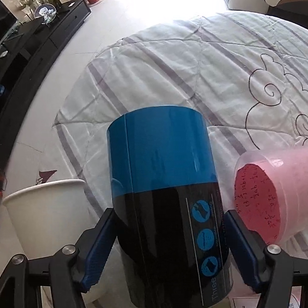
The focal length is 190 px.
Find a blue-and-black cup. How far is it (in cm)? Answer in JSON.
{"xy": [170, 209], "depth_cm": 8.8}
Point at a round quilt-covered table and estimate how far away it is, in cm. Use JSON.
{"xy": [204, 70], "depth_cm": 17.2}
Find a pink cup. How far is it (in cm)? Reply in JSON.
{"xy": [287, 194], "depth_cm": 8.7}
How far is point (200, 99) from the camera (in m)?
0.166
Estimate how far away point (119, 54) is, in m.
0.189
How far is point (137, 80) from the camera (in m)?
0.176
